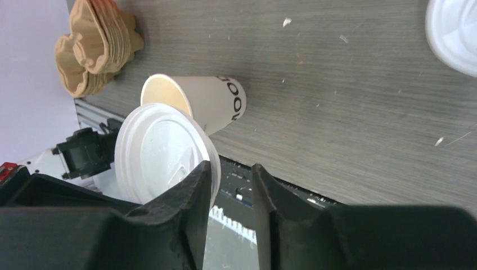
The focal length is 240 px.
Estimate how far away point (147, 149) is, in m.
0.177
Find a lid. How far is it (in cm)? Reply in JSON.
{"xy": [164, 144], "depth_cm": 17.1}
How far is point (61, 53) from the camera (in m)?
0.469
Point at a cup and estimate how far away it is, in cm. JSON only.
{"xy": [209, 98], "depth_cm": 26.1}
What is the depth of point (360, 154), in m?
0.253
